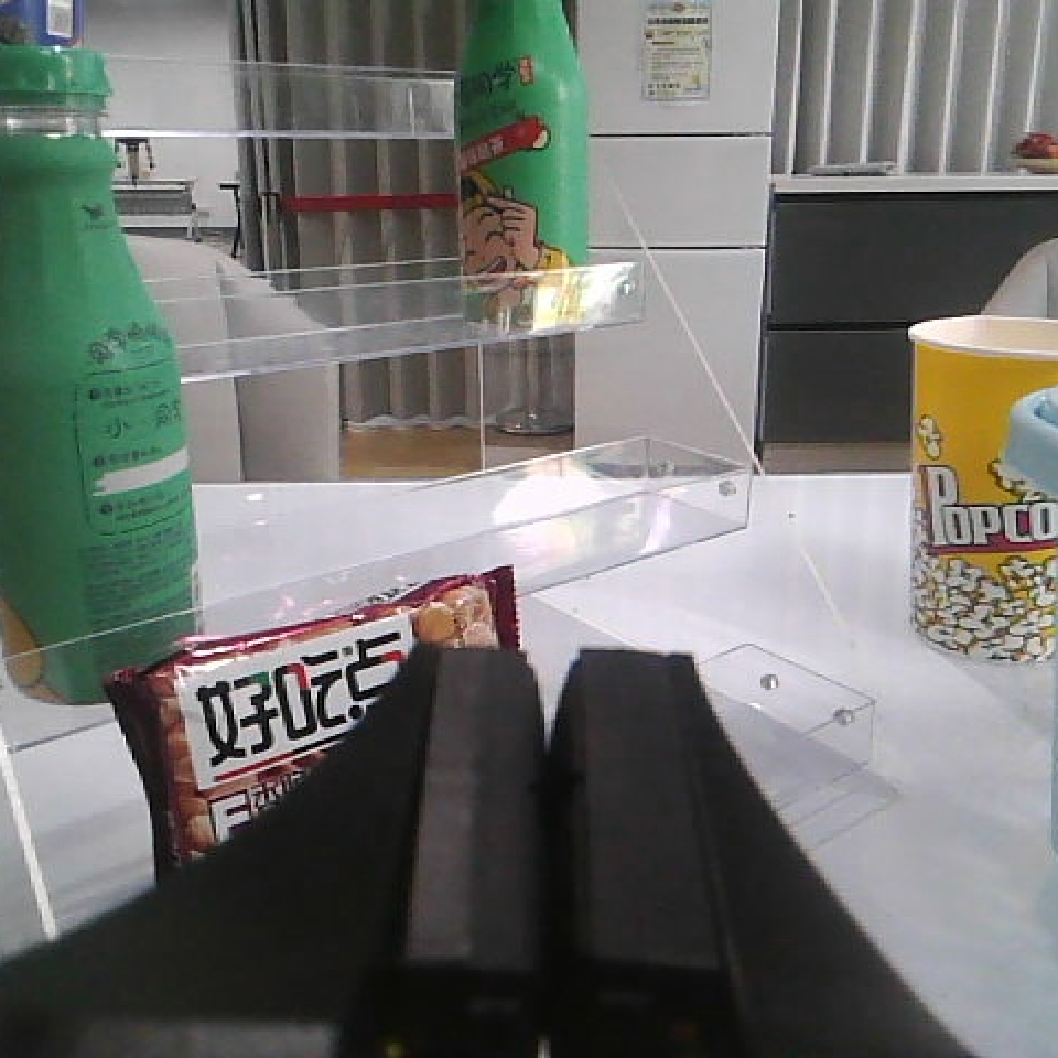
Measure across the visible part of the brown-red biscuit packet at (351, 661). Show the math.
True size ≈ 14.0 cm
Edge pixels: (139, 774), (511, 577)
Size in the image = √((511 - 139)² + (774 - 577)²) = 421 px
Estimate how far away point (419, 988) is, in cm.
6.9
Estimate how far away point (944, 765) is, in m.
0.499
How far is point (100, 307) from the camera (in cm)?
32.9
